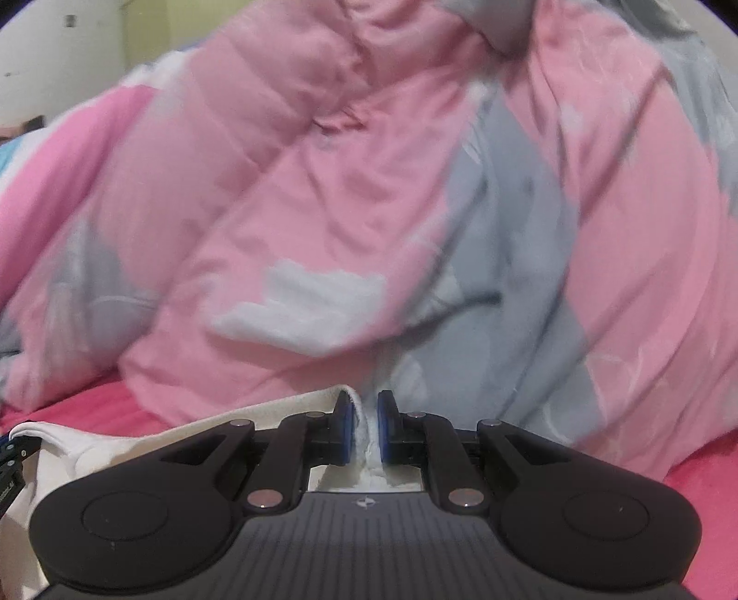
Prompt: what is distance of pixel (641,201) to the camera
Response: It's about 4.5 inches away.

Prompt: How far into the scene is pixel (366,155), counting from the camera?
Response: Roughly 8.4 inches from the viewpoint.

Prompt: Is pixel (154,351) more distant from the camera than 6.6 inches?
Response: Yes.

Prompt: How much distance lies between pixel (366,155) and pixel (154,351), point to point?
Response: Straight line: 9.1 inches.

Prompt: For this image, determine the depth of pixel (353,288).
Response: Close to 6.3 inches.

